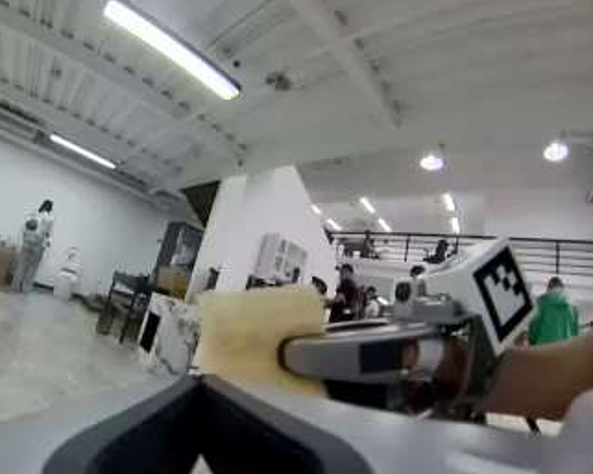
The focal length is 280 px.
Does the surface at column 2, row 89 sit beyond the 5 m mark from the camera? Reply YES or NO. NO
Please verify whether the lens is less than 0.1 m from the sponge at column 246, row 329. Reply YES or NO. NO
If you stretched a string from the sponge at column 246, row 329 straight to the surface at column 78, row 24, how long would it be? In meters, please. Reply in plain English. I get 3.00 m.
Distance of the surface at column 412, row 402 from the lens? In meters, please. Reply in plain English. Maybe 0.20 m.
